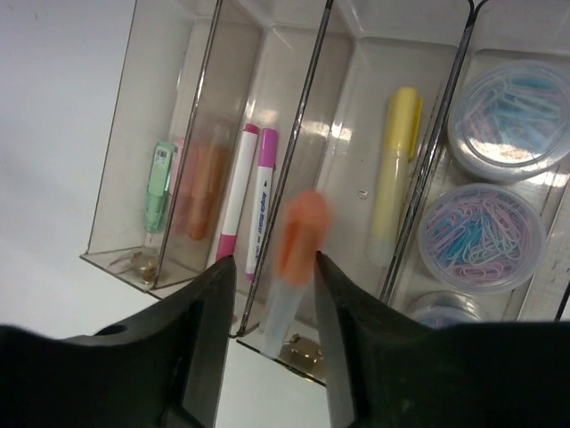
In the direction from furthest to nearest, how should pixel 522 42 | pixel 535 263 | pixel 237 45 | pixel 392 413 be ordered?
1. pixel 237 45
2. pixel 522 42
3. pixel 535 263
4. pixel 392 413

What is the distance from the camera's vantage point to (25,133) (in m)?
0.42

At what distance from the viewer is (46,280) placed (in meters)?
0.41

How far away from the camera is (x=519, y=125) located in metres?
0.17

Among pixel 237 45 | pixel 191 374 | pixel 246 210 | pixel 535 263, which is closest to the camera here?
pixel 191 374

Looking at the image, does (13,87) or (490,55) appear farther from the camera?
(13,87)

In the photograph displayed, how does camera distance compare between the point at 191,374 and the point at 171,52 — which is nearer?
the point at 191,374

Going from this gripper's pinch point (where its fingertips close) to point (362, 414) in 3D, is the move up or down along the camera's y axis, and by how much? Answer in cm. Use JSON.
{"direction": "down", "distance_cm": 1.7}

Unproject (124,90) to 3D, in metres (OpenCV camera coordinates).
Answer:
(-0.126, -0.098, 0.271)

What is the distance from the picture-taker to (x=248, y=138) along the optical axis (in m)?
0.28

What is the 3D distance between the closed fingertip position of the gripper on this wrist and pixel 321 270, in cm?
3.2

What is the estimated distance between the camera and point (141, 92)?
0.29 m

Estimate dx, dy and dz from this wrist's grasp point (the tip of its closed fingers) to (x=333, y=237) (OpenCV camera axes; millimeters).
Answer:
(40, -4, 113)

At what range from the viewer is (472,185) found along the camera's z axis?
184 mm

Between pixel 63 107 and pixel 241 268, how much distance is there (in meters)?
0.29

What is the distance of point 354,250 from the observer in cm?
25.6

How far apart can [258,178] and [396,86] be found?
120 millimetres

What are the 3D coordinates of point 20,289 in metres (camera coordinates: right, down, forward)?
(-0.333, 0.091, 0.435)

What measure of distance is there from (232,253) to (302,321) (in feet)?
0.26

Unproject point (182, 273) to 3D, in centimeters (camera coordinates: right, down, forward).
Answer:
(-8.8, 4.8, 29.6)

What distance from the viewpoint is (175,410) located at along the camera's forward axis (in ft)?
0.23

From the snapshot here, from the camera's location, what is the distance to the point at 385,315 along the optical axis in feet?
0.27

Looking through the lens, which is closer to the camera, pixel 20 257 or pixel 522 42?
pixel 522 42

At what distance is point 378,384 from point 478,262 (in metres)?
0.16

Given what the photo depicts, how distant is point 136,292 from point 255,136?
0.20m

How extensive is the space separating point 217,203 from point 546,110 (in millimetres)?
230

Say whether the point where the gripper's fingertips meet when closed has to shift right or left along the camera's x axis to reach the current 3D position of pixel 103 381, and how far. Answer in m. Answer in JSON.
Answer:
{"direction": "left", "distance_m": 0.020}
